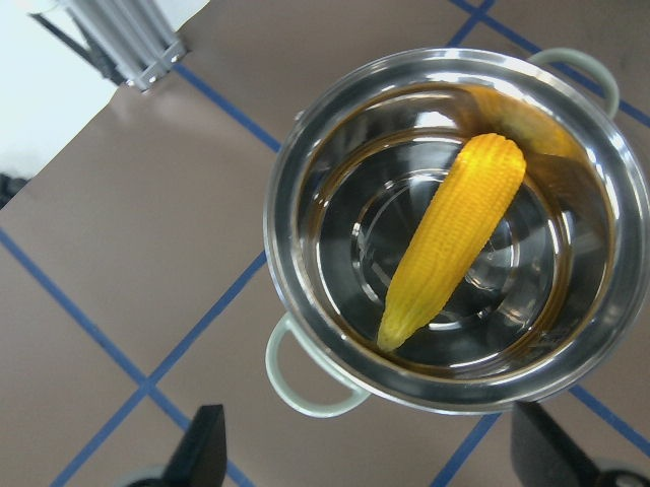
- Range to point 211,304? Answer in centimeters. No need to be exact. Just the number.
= 43
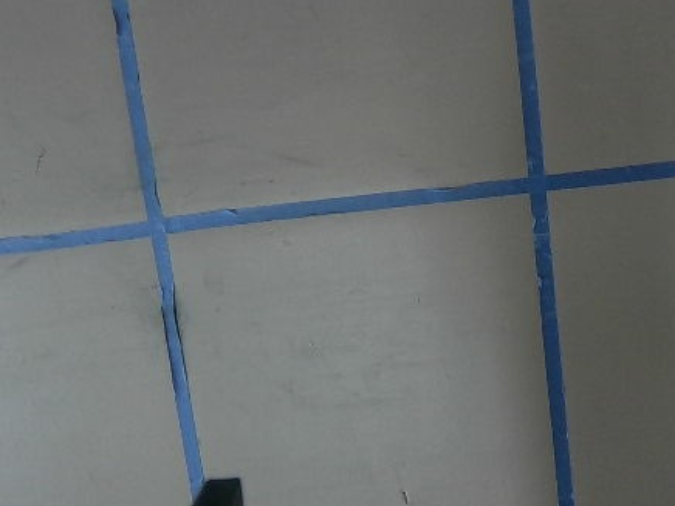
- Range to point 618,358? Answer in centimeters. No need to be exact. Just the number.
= 43
